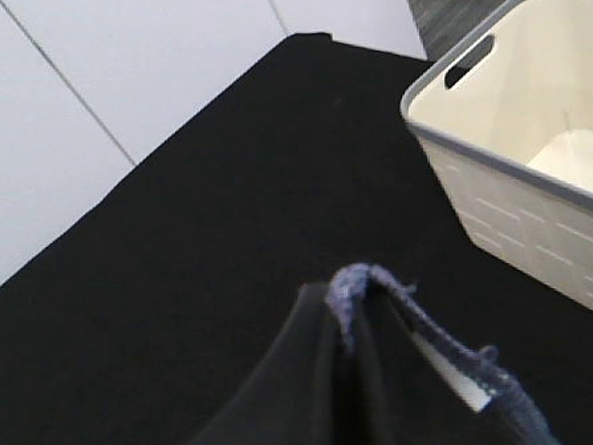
**Could you estimate how far the point at (418, 210) is from the camera?**
Approximately 70.5 cm.

**From where this photo was taken, how far away is the point at (118, 108)?**
Approximately 92.0 cm.

**For the log: distance between the point at (287, 425) and the point at (118, 108)?**
Approximately 89.8 cm.

**distance camera the point at (515, 238)**
Approximately 55.9 cm.

**Distance from camera: which is greater, the point at (494, 145) or the point at (277, 420)?**
The point at (494, 145).

**What distance separates the point at (287, 425) from the camera?**
Approximately 7.6 cm.

**Tell me how far into the scene the point at (415, 436) sits, measured from the camera.**
Approximately 7.3 cm.

